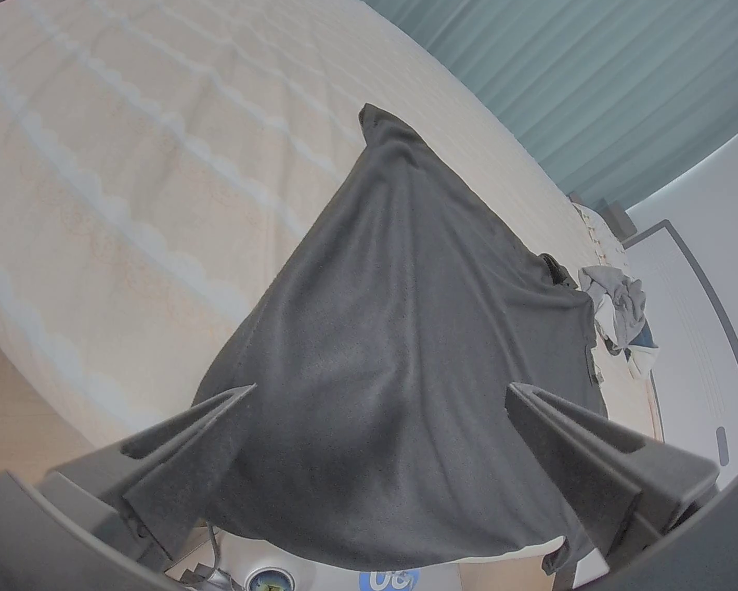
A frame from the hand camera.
> Is the surface at (544,416) at a shallower depth than the surface at (423,130)? (yes/no)
Yes
> In this image, is the surface at (269,308) over 14 inches away from the camera? (yes/no)
No
> how much further is the surface at (315,135) than the surface at (282,233) from the cam
Approx. 2.2 inches
> distance from camera to the surface at (239,91)?
Approx. 7.8 inches
